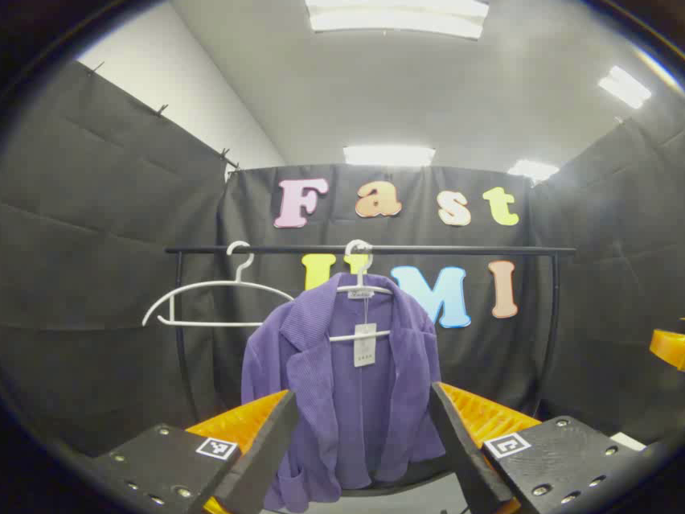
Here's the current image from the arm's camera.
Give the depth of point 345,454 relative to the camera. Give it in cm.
41.6
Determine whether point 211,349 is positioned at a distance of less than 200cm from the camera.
yes
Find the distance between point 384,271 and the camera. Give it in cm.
111.1
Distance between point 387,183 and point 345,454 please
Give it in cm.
130.9
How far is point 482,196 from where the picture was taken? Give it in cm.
106.7
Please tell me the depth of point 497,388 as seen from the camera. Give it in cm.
79.0
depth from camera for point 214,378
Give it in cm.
110.7
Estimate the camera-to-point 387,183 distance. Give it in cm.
129.2
